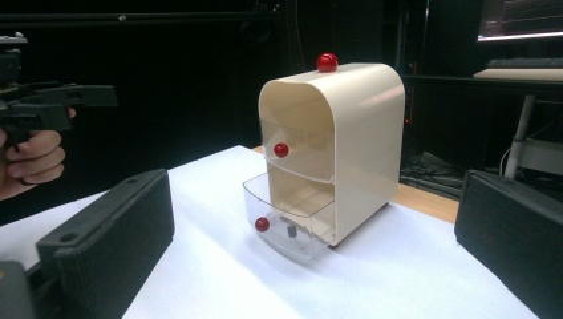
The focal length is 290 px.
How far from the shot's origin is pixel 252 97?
158.5 cm

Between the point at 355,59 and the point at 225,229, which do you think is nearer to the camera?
the point at 225,229

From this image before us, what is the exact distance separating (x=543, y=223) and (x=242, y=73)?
5.018 feet

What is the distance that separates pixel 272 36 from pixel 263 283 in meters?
1.48

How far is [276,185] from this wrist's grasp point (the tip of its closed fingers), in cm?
31.0

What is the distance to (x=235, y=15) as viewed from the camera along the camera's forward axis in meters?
1.31

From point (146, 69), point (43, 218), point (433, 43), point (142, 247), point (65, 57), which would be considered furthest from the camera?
point (433, 43)

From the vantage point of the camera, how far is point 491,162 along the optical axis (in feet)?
5.39

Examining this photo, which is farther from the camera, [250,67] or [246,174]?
[250,67]

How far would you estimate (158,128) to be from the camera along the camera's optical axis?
1.28 meters

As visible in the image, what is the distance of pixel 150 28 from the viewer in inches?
45.94

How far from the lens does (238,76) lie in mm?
1487

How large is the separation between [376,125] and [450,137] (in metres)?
1.85

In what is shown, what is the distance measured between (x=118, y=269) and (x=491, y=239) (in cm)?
9.6

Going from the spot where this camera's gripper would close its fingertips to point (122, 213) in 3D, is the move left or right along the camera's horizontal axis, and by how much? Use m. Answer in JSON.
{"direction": "left", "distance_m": 0.046}

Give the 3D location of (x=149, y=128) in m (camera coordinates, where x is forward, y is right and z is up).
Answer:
(1.252, -0.573, 0.135)

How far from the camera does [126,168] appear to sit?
4.003 feet

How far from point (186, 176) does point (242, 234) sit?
262mm

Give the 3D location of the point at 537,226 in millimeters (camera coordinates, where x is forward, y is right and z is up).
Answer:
(66, 59, -15)

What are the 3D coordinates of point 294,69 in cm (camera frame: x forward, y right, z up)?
(149.1, 6.7, 46.2)

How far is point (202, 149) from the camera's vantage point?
1.45 m

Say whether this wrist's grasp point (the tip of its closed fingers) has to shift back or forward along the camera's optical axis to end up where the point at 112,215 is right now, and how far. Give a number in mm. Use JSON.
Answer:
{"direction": "back", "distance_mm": 46}

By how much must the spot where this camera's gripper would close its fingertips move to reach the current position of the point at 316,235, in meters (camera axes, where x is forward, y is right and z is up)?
(0.218, 0.032, -0.081)

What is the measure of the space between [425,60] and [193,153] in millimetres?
1645

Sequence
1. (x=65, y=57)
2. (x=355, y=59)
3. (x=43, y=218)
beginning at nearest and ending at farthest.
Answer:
(x=43, y=218) < (x=65, y=57) < (x=355, y=59)

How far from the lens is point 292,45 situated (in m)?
1.45

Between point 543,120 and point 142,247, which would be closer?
point 142,247
